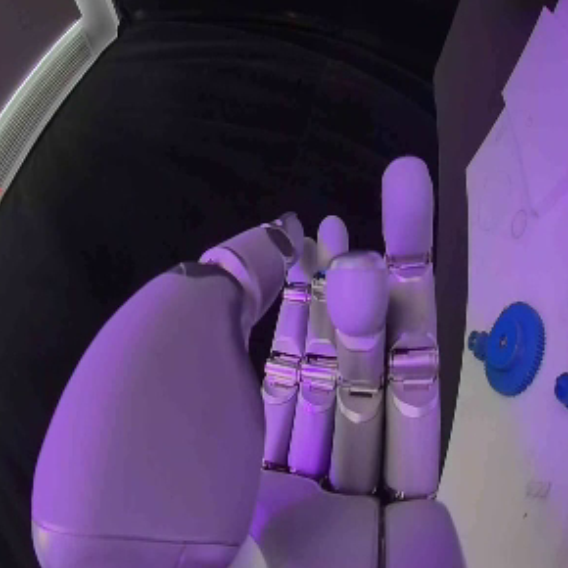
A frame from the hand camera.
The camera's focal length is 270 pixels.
Need depth of point (x=100, y=49) from the camera. (in cm) A rough figure will do.

106

How far is point (x=377, y=138) from me, looking through this camera? (in cm) A rough figure will do.

78

Work out whether point (x=61, y=296) or point (x=44, y=394) is the more distant one.

point (x=61, y=296)

From the viewpoint of this shot, is point (x=410, y=53) under 190 centimeters away? Yes or no?

yes

